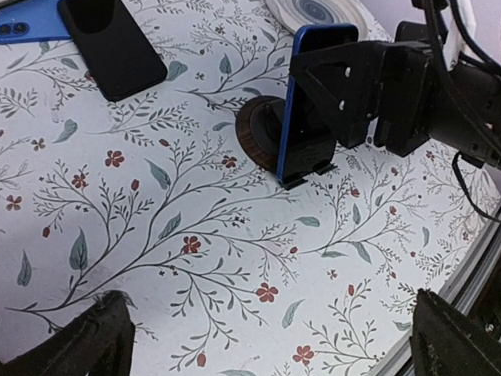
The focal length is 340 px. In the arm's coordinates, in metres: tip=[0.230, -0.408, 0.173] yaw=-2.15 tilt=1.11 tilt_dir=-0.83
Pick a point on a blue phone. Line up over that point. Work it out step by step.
Blue phone: at (30, 21)
Spot straight below the gripper: (171, 331)
Gap right in the image: about -0.204 m
Gap up in the image: about 0.255 m
Image right, in the arm's axes = (cos(yaw), sin(yaw)) = (cos(-2.15), sin(-2.15)) = (-0.547, -0.837)
Image up, in the arm's axes = (-sin(yaw), cos(yaw)) = (0.837, -0.547)
Move = gap right * image right + gap up * image up = -0.204 * (-0.547, -0.837) + 0.255 * (0.837, -0.547) = (0.325, 0.031) m
Target = tip + move = (0.230, -0.408) + (0.325, 0.031) = (0.555, -0.377) m
Distance to move = sqrt(0.325^2 + 0.031^2) = 0.326 m
Lined up before moving (within 0.02 m)? 0.326 >= 0.02, so no
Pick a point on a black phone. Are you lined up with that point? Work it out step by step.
Black phone: at (124, 62)
Spot straight below the gripper: (171, 331)
Gap right in the image: about -0.084 m
Gap up in the image: about 0.228 m
Image right, in the arm's axes = (cos(yaw), sin(yaw)) = (cos(-2.15), sin(-2.15)) = (-0.547, -0.837)
Image up, in the arm's axes = (-sin(yaw), cos(yaw)) = (0.837, -0.547)
Move = gap right * image right + gap up * image up = -0.084 * (-0.547, -0.837) + 0.228 * (0.837, -0.547) = (0.237, -0.054) m
Target = tip + move = (0.230, -0.408) + (0.237, -0.054) = (0.467, -0.462) m
Distance to move = sqrt(0.237^2 + (-0.054)^2) = 0.243 m
Lined up (within 0.02 m)? 0.243 >= 0.02, so no
